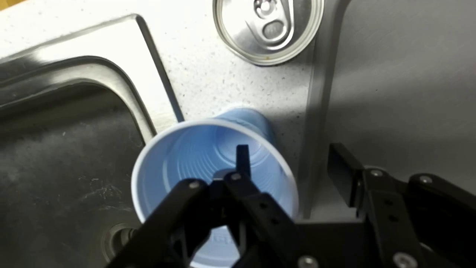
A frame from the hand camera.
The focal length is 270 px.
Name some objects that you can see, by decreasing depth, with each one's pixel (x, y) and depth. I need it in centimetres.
stainless steel sink: [78, 110], 39.4 cm
silver metal can: [262, 32], 13.3 cm

